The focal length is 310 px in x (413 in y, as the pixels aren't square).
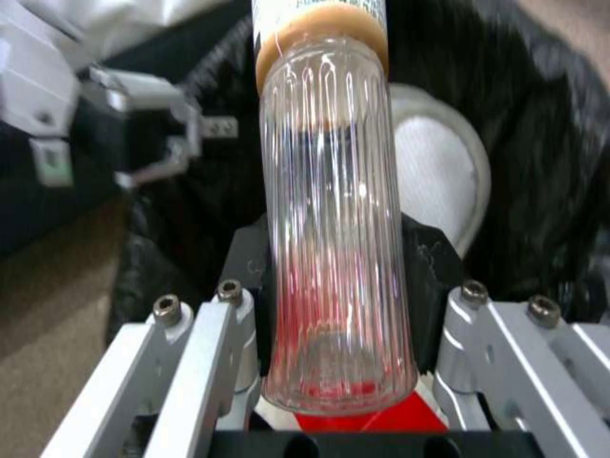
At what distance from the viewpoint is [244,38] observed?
30.3 centimetres

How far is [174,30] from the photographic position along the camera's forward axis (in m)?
0.408

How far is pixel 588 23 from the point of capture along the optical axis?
0.856 metres

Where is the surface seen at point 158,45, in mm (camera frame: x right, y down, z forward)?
(-197, -184, 410)

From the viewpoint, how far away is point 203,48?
0.438 metres

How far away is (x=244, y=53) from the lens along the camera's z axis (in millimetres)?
300

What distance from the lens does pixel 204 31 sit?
1.399 feet

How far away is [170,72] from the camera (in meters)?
0.435

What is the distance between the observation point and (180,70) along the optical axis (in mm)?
440

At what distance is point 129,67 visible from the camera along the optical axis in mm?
418
